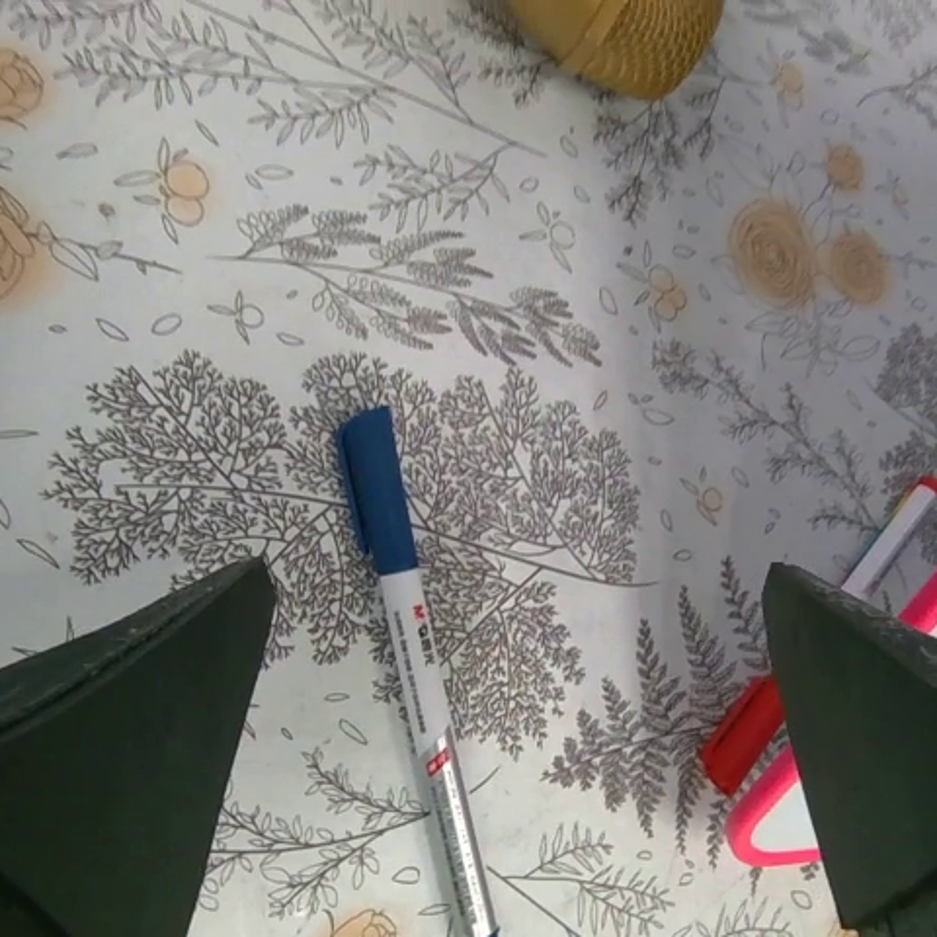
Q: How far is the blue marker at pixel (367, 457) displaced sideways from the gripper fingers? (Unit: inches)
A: 1.5 in left
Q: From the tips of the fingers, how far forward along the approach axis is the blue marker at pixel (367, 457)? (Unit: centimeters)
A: roughly 5.6 cm
